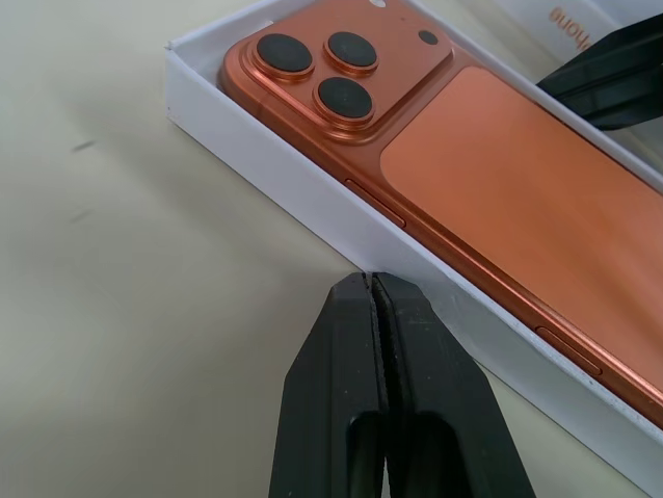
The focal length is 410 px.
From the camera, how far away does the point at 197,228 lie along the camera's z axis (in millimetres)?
98

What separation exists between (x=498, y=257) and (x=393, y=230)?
0.024 metres

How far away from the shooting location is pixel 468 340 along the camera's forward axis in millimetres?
98

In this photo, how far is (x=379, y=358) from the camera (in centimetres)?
6.4

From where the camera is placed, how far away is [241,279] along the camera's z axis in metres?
0.095

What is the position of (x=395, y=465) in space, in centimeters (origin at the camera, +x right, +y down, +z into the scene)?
(1.0, 3.3, 6.2)

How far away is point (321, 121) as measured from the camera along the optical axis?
0.094 metres

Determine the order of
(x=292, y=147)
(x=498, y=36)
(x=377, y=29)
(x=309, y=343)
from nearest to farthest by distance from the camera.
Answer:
(x=309, y=343) < (x=292, y=147) < (x=377, y=29) < (x=498, y=36)

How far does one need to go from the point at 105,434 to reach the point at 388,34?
12.3cm

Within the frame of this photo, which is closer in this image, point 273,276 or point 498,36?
point 273,276

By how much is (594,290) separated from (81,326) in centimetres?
11.2

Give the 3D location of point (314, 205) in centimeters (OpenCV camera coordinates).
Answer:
(-0.4, -1.0, 9.7)

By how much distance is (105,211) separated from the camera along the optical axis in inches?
3.60

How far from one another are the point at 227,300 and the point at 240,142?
1.44 inches

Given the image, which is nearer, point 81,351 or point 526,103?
point 81,351

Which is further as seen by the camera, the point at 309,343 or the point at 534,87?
the point at 534,87

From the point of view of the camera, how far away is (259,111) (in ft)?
0.307

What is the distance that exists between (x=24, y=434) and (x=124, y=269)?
34 millimetres

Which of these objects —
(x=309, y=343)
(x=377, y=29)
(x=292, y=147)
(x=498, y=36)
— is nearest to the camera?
(x=309, y=343)

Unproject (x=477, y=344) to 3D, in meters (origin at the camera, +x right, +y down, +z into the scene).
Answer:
(0.035, 0.023, 0.097)

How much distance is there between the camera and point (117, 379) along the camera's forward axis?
0.253 ft

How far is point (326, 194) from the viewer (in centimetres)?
9.2

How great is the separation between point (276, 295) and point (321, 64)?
2.33 inches
